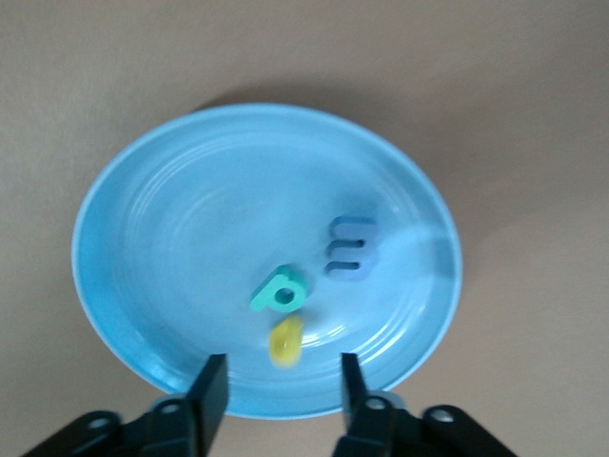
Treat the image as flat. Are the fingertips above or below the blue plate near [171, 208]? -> In the image, the fingertips are below the blue plate near [171, 208].
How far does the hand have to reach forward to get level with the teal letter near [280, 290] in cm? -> 4.8 cm in the pointing direction.
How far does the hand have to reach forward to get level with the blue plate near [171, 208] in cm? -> 2.8 cm in the pointing direction.
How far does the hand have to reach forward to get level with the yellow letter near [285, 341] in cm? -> 5.4 cm in the pointing direction.
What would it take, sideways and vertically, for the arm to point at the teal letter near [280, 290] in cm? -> Translate 0.5 cm left and 2.5 cm up.
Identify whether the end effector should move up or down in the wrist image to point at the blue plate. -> Up, in the image.
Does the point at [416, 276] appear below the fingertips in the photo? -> No.
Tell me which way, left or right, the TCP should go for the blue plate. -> I'd say left.
